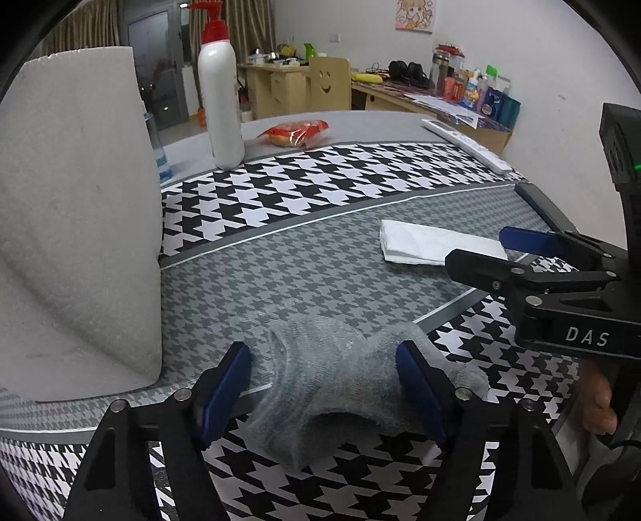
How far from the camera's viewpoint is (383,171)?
238mm

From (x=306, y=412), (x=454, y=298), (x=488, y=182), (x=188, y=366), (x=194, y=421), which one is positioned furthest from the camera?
(x=488, y=182)

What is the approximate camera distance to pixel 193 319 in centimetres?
13.0

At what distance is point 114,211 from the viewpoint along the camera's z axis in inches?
3.44

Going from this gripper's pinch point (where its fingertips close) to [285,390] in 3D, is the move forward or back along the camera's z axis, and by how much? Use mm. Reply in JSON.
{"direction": "back", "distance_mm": 33}

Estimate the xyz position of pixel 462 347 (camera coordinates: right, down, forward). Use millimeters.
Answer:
(83, 40, 126)

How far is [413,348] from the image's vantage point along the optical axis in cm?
9.9

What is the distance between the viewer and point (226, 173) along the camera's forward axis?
227 millimetres

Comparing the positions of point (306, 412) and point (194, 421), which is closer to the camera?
point (194, 421)

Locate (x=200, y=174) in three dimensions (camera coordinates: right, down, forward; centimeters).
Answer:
(-13.2, -11.4, 22.8)

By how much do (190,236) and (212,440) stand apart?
153mm

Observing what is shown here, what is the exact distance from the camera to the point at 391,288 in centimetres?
14.9

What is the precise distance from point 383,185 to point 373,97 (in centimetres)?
73.0

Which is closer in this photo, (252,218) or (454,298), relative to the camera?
(454,298)

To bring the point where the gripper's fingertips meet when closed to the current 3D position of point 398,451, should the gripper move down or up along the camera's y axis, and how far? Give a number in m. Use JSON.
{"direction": "down", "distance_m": 0.048}

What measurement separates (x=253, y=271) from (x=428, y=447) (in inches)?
5.63

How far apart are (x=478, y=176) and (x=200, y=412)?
371 millimetres

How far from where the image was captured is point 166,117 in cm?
234.9

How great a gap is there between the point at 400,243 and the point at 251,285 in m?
0.098

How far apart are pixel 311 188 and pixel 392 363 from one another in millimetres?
165

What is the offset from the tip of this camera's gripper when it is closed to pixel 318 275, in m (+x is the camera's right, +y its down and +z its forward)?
(-0.002, -0.037, 0.022)

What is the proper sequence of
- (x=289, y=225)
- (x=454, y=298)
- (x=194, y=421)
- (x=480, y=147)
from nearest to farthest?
(x=194, y=421)
(x=454, y=298)
(x=289, y=225)
(x=480, y=147)

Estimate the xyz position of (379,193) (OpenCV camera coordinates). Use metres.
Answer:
(0.052, -0.078, 0.212)

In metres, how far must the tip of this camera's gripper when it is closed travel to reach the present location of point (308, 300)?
0.026

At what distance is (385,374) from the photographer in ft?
0.331

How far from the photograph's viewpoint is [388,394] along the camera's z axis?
0.312 ft

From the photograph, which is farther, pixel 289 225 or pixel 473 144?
pixel 473 144
